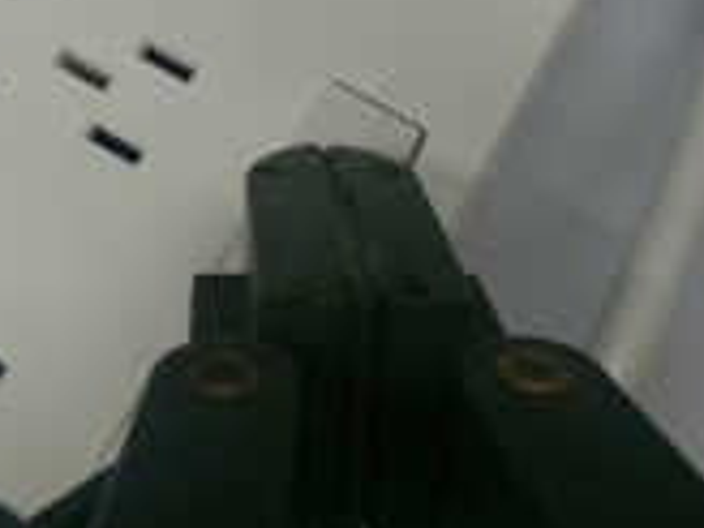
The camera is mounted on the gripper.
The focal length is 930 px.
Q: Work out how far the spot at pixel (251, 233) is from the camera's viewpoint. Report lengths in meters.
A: Approximately 0.084 meters.
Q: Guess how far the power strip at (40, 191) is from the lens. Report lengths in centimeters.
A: Approximately 11.3 centimeters.
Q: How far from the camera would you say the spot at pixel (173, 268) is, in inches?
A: Approximately 4.4 inches.
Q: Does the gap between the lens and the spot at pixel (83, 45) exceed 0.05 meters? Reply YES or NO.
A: YES.
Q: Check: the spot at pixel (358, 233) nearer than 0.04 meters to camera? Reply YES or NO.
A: NO.
